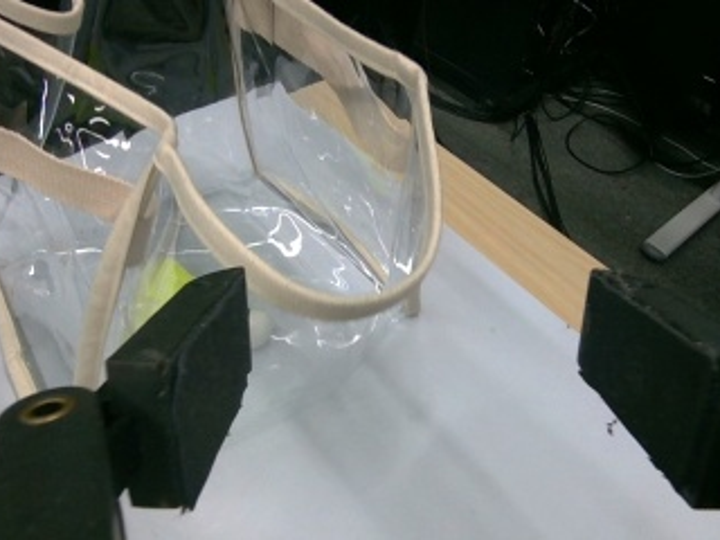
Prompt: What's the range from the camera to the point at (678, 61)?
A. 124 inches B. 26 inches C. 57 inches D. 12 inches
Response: C

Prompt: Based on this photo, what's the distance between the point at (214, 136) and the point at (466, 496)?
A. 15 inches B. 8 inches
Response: A

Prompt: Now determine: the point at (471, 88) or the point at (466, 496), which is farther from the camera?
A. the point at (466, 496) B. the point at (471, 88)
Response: B

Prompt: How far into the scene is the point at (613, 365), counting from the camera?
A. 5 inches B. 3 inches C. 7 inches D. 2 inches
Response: B

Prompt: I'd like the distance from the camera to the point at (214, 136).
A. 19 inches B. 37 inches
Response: A

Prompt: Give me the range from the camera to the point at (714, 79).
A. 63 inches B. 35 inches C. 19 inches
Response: A

